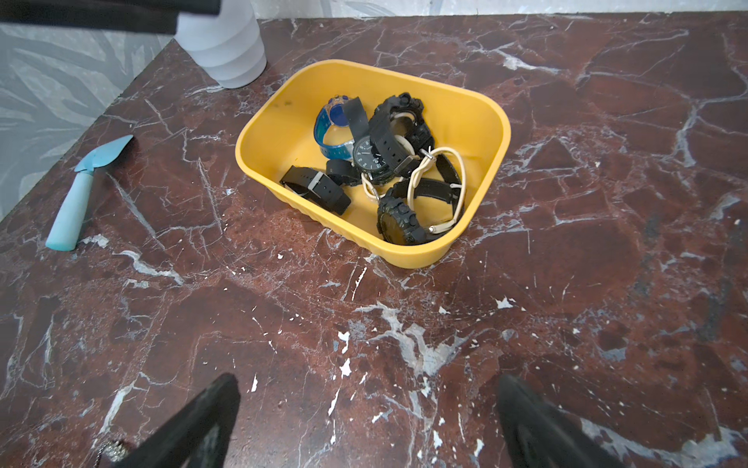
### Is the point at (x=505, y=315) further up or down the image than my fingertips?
up

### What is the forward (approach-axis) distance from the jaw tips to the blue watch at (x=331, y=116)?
29.0 centimetres

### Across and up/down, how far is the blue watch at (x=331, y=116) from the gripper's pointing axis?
4.5 centimetres to the left, 6.6 centimetres up

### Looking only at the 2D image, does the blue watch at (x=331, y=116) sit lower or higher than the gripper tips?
higher

